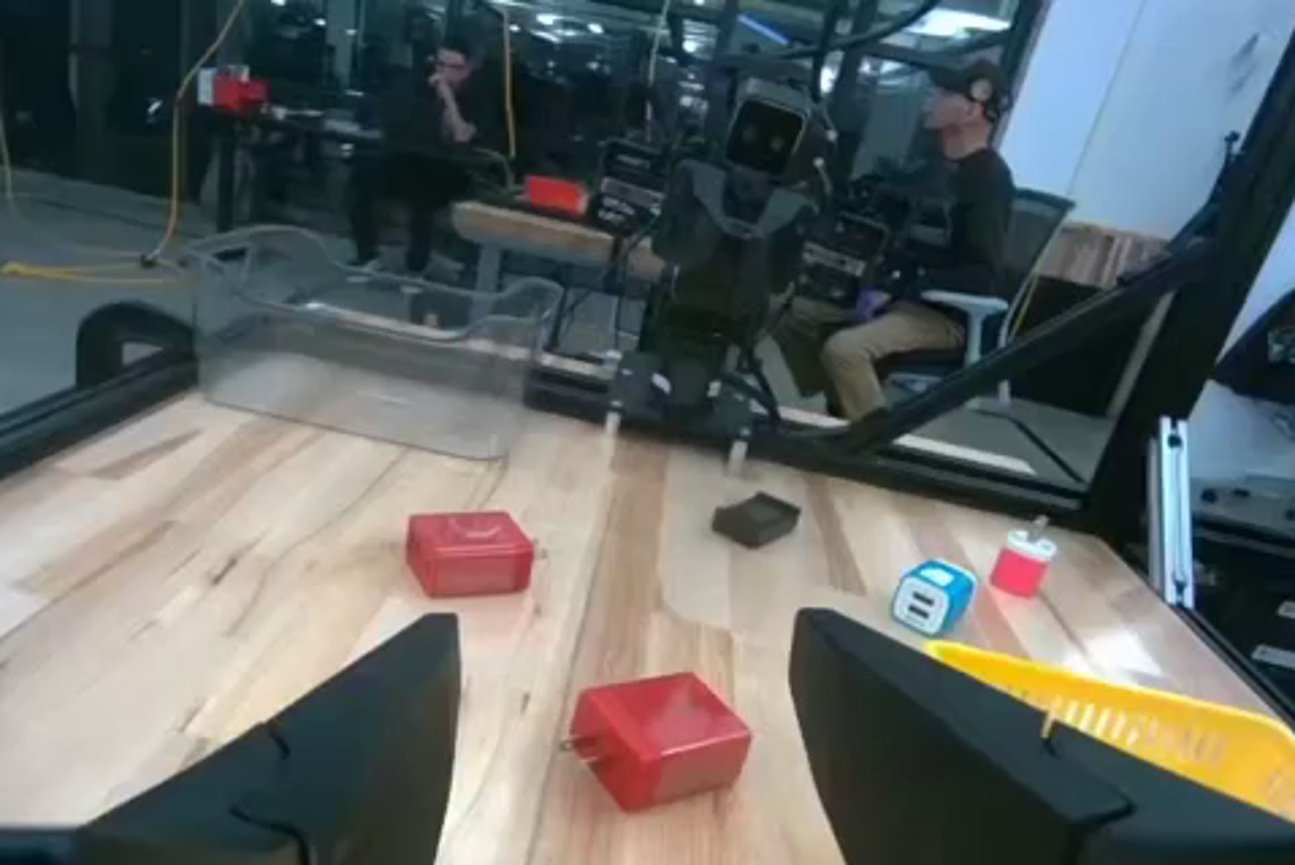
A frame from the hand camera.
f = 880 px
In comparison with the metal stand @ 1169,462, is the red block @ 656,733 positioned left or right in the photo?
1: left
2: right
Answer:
1: left
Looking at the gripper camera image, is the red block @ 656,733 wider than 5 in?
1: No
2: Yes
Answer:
1: No
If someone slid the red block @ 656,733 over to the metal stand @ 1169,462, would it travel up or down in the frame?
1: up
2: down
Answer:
1: up
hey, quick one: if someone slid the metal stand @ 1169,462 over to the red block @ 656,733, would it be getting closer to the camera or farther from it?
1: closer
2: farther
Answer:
1: closer
